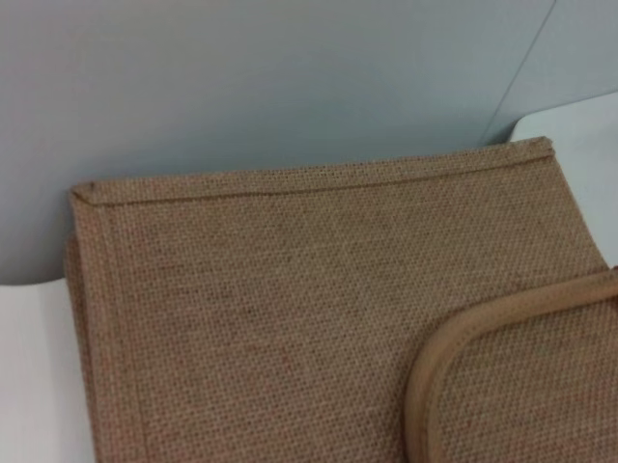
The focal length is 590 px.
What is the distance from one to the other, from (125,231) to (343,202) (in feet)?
0.33

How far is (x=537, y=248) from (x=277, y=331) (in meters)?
0.14

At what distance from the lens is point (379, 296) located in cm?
25.7

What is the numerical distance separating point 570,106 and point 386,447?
352 millimetres

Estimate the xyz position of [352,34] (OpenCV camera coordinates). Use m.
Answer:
(0.025, -0.098, 0.290)

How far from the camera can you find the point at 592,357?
26.6 cm

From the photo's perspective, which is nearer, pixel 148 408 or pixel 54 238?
pixel 148 408

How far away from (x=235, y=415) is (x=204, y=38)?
152 mm

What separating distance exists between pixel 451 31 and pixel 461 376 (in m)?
0.19

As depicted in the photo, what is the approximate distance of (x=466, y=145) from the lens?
1.396 ft

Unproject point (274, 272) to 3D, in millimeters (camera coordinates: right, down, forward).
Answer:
(-12, 16, 253)

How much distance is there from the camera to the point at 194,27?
241mm

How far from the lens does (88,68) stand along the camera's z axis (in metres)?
0.23

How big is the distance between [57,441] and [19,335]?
0.05 meters

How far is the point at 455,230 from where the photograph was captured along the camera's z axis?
0.29 meters

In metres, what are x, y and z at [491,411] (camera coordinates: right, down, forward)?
(0.077, 0.072, 0.242)

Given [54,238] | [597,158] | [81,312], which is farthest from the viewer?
[597,158]

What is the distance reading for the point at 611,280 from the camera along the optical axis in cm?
28.2

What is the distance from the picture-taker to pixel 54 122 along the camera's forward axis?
0.780 feet

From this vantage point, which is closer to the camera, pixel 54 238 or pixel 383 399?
pixel 383 399

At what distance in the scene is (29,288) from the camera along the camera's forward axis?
0.835 feet

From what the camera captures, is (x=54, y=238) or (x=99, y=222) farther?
(x=54, y=238)

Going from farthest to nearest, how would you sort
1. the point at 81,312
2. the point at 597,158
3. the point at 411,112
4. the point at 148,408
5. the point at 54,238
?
the point at 597,158
the point at 411,112
the point at 54,238
the point at 81,312
the point at 148,408
